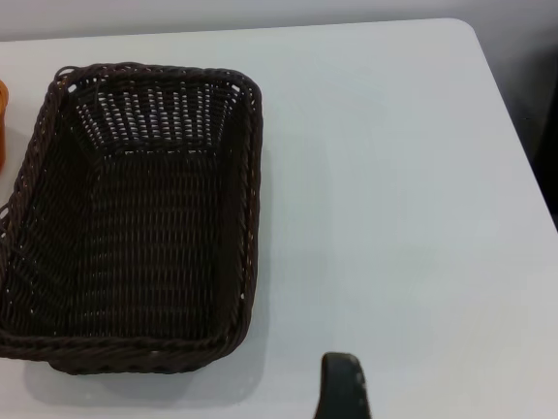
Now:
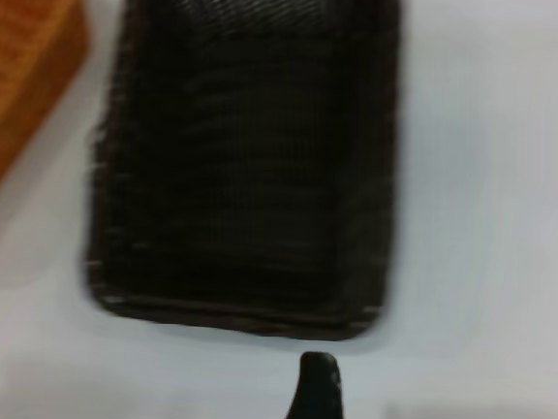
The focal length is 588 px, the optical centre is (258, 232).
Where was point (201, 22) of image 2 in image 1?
[100, 143]
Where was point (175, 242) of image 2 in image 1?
[68, 317]
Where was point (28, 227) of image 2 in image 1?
out of view
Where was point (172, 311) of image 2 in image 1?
[61, 350]
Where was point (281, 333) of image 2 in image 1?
[162, 361]
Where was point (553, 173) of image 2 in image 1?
[387, 248]
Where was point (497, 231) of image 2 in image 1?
[348, 293]
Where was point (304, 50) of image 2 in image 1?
[187, 164]
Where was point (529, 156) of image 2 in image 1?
[368, 237]
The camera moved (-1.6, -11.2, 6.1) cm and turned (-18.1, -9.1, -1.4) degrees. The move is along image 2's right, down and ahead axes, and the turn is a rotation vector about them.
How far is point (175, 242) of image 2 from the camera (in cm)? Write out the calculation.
Match in image 1: (68, 317)
Lens distortion: small
Corrected for the turn = (68, 317) rotated by (18.1, 9.1, 1.4) degrees = (167, 126)
Shift in y = 126 - 242 = -116 px
Pixels from centre = 126 - 232 = -106 px
Depth = (focal length · move down - pixels from centre · move ahead) / shift = (588 · (-11.2) - (-106) · 6.1) / (-116) = (-6585.6 - (-646.6)) / (-116) = -5939 / (-116) = 51.2 cm
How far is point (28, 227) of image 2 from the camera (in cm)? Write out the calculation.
Match in image 1: out of view, so can't triangulate
Estimated depth ≈ 54.2 cm
